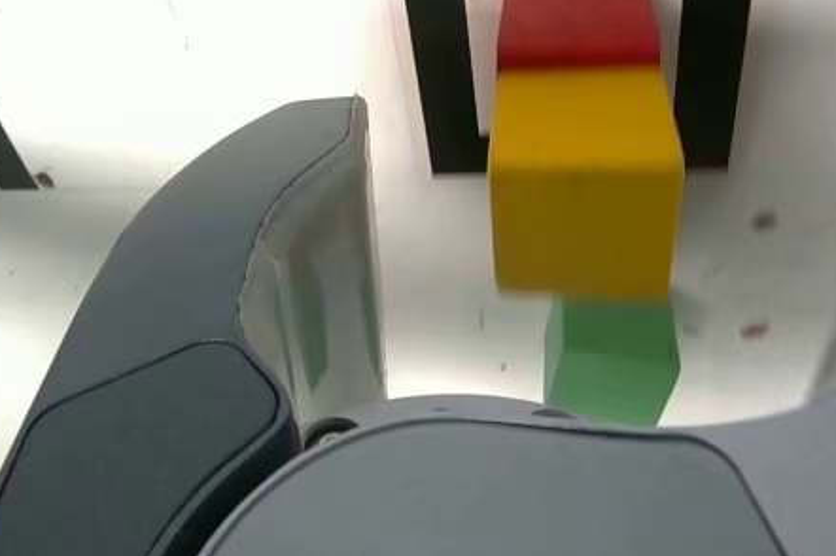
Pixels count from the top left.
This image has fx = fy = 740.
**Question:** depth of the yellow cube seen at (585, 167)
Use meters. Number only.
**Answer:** 0.158

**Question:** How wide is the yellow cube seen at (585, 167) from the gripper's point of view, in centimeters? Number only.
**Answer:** 4.0

